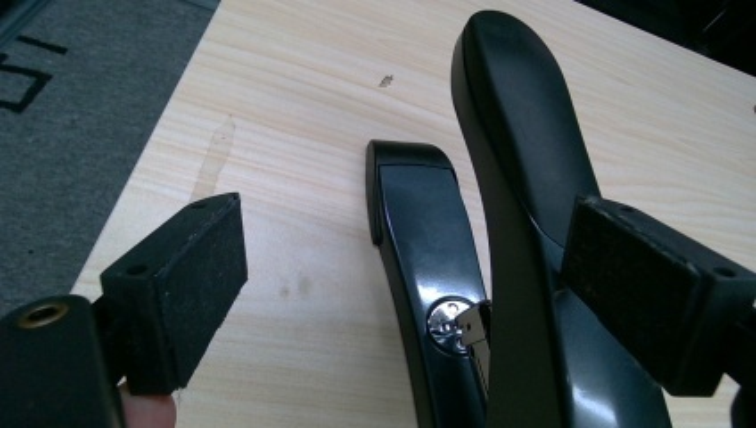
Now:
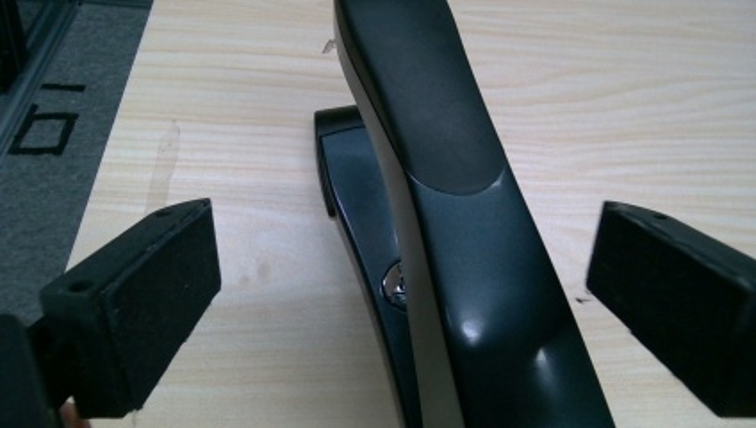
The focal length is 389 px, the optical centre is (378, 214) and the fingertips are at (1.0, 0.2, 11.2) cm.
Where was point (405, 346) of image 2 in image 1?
[444, 391]
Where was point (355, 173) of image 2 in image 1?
[407, 208]
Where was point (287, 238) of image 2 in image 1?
[331, 257]
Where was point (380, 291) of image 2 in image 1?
[424, 329]
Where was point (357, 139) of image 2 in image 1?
[413, 177]
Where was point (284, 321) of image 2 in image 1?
[319, 342]
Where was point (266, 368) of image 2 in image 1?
[297, 389]
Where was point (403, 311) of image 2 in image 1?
[448, 353]
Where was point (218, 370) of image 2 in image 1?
[247, 383]
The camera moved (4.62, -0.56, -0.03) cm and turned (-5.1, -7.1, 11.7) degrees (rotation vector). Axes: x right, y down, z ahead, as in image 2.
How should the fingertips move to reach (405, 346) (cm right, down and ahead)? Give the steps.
In image 1: (444, 391)
Lens distortion: small
With the camera's turn undone = (444, 391) rotated by (5.1, 7.1, -11.7) degrees = (523, 334)
Disparity in x = 523 - 405 = 118 px
Pixels from centre = 523 - 378 = 145 px
Depth = (focal length * move right - pixels from centre * move ahead) / disparity = (389 * 4.62 - 145 * (-0.03)) / 118 = (1797.18 - (-4.35)) / 118 = 1801.53 / 118 = 15.3 cm
Right of the camera = (x - centre x) * depth / focal length = (405 - 378) * 15.3 / 389 = 1.1 cm
Down from the camera = (y - centre y) * depth / focal length = (346 - 214) * 15.3 / 389 = 5.2 cm
From the fingertips = (right, down, depth) - fingertips = (1.1, 5.2, 15.3) - (1.0, 0.2, 11.2) = (0.1, 5.0, 4.1) cm
Is that point where the fingertips would close? no
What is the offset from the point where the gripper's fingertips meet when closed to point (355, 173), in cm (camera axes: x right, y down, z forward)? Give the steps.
In image 1: (407, 208)
Lens distortion: small
With the camera's turn undone = (407, 208) rotated by (5.1, 7.1, -11.7) degrees = (451, 162)
Disparity in x = 451 - 355 = 96 px
Pixels from centre = 451 - 378 = 73 px
Depth = (focal length * move right - pixels from centre * move ahead) / disparity = (389 * 4.62 - 73 * (-0.03)) / 96 = (1797.18 - (-2.19)) / 96 = 1799.37 / 96 = 18.7 cm
Right of the camera = (x - centre x) * depth / focal length = (355 - 378) * 18.7 / 389 = -1.1 cm
Down from the camera = (y - centre y) * depth / focal length = (173 - 214) * 18.7 / 389 = -2.0 cm
From the fingertips = (right, down, depth) - fingertips = (-1.1, -2.0, 18.7) - (1.0, 0.2, 11.2) = (-2.1, -2.2, 7.5) cm
Is that point where the fingertips would close? no
